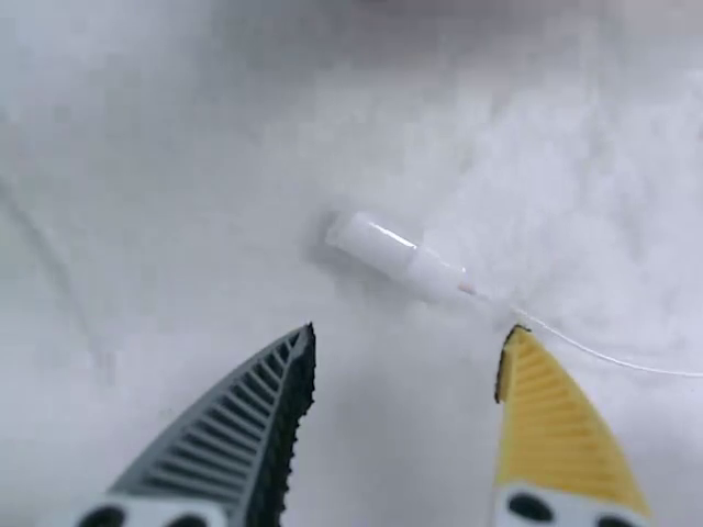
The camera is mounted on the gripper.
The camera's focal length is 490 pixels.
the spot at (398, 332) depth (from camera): 170 millimetres
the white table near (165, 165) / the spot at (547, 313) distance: 136 millimetres
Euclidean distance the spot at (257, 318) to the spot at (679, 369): 155 millimetres
